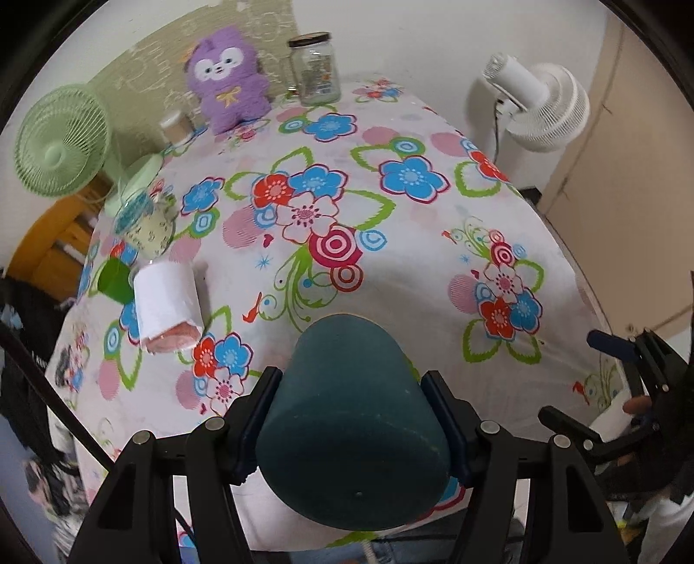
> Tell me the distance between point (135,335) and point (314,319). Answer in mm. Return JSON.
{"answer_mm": 234}
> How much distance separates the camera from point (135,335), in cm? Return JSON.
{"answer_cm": 24.7}
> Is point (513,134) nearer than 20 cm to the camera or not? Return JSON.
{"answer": false}
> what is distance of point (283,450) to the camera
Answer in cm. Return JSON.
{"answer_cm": 6.7}
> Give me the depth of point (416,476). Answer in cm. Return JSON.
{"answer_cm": 6.7}
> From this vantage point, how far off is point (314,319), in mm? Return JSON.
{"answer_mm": 228}
